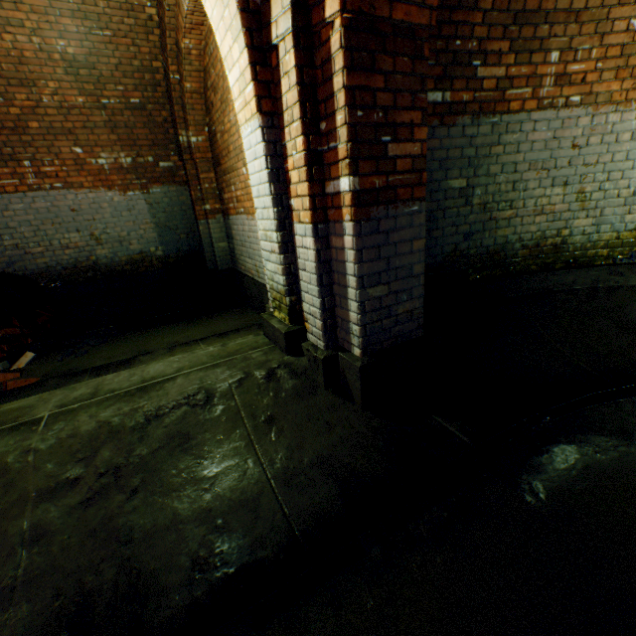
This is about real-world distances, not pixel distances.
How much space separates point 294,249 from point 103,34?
5.19 m

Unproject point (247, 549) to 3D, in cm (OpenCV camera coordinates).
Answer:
(-36, 117, 161)

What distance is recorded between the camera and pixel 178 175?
6418 millimetres

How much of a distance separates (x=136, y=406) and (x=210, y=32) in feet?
16.6

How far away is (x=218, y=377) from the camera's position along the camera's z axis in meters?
2.60

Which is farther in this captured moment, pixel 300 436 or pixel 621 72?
pixel 621 72

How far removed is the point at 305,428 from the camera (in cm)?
231

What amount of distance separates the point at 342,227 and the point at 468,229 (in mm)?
1919

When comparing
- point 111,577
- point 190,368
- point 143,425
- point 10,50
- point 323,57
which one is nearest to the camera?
point 111,577

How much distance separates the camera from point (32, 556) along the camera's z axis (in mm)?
1618

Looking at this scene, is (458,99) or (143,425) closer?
(143,425)

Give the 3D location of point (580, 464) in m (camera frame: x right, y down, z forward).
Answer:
(1.69, 0.94, 2.04)

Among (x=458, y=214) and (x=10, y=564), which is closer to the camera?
(x=10, y=564)

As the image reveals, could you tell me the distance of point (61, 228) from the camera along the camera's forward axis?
579cm

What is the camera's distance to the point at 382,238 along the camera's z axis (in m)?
2.25

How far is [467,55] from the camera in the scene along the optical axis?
2.81m

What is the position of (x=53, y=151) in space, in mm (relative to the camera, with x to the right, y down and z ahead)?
(-4512, -2836, 5418)

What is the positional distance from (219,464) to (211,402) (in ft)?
1.55

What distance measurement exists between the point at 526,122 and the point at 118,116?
6311 millimetres

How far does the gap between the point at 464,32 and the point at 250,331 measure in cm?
381

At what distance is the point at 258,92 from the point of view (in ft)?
7.31

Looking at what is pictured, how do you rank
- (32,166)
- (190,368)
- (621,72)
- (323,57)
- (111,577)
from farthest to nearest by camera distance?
(32,166) → (621,72) → (190,368) → (323,57) → (111,577)

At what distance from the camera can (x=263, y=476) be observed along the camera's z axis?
78.3 inches
